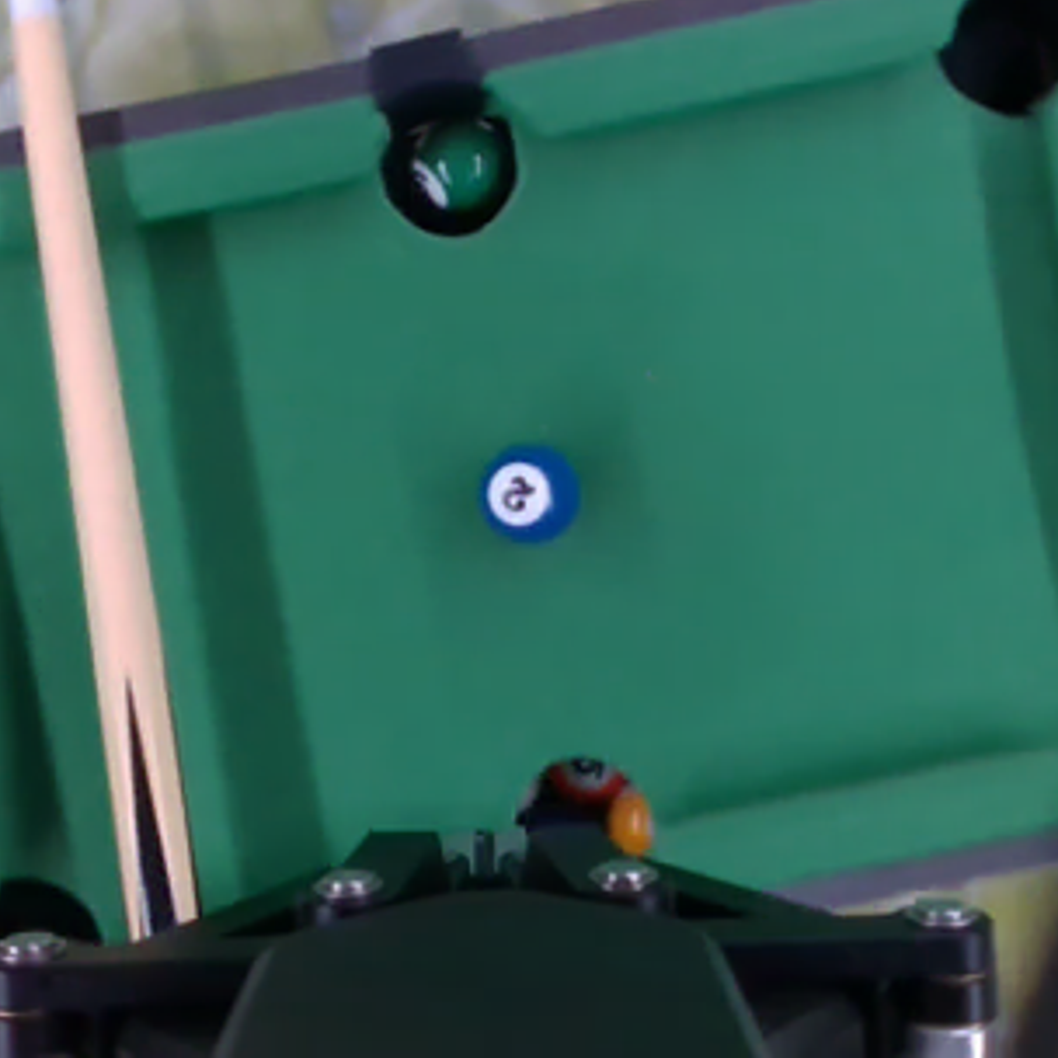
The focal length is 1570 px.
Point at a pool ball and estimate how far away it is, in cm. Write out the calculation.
Location: (527, 499)
Endpoints: (529, 447), (529, 541)
Apparent size = 541 - 447 = 94 px
Real size ~ 2.3 cm
Depth = focal length * real size / apparent size = 1570 * 2.3 / 94 = 38.4 cm
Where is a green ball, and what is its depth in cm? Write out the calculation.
Location: (457, 151)
Endpoints: (412, 167), (502, 167)
Apparent size = 502 - 412 = 90 px
Real size ~ 2.3 cm
Depth = focal length * real size / apparent size = 1570 * 2.3 / 90 = 40.1 cm
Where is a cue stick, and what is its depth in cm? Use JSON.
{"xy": [85, 360], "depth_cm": 36.3}
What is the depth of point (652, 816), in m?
0.399
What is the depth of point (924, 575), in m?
0.393
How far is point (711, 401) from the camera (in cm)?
39.3
